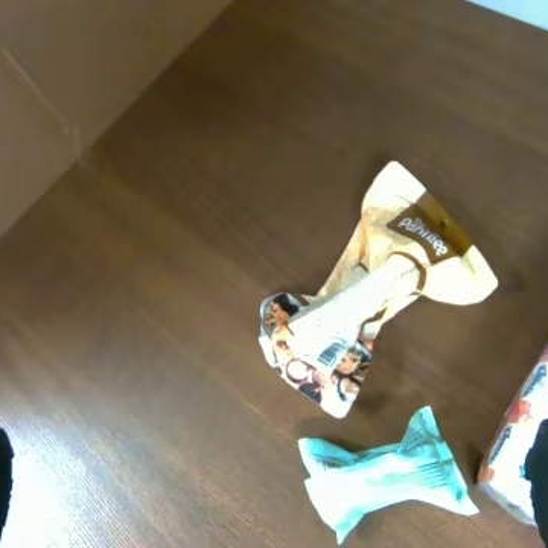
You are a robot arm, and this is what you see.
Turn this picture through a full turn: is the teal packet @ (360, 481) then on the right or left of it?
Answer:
Right
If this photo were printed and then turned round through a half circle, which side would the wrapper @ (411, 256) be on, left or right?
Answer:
Left
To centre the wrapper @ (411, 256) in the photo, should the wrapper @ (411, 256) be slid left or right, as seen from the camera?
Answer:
Left
